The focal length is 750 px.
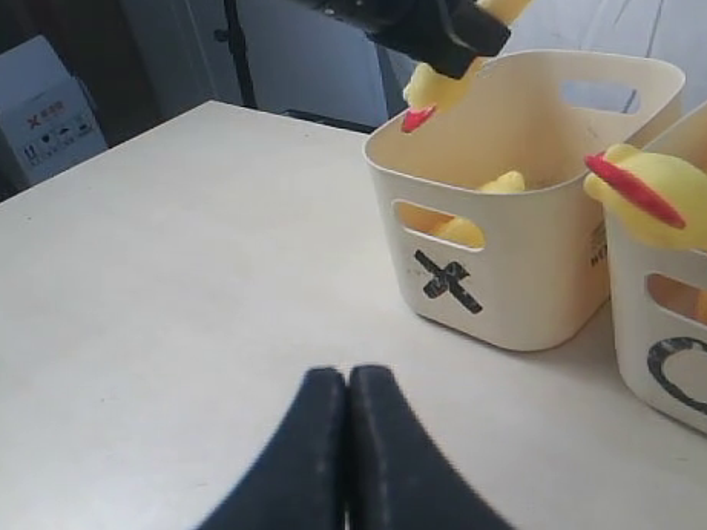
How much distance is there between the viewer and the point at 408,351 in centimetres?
59.5

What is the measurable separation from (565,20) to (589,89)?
0.206m

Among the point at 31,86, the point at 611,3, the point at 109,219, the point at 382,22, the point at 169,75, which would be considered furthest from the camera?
the point at 169,75

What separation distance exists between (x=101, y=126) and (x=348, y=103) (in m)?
0.778

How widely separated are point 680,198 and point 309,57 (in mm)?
1320

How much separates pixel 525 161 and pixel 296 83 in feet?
3.235

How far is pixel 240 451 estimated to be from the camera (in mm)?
538

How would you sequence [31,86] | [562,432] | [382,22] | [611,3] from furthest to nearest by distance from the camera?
1. [31,86]
2. [611,3]
3. [562,432]
4. [382,22]

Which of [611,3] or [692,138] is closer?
[692,138]

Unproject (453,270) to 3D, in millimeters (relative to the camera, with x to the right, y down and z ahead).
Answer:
(73, 4, 552)

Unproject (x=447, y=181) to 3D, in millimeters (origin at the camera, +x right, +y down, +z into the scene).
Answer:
(83, -74, 667)

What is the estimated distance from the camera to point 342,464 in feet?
0.306

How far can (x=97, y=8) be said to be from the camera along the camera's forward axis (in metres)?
1.955

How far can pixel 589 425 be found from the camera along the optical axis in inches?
19.87

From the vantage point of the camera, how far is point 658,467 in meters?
0.469

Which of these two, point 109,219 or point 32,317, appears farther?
point 109,219

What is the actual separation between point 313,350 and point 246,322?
0.080 m

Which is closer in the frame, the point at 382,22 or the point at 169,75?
the point at 382,22

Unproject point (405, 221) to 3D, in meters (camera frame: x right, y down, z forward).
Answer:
(0.039, -0.033, 0.570)

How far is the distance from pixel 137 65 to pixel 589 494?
1.898 m

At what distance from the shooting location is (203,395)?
1.949ft

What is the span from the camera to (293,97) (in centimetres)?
165.4

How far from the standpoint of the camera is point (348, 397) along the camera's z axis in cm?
10.4
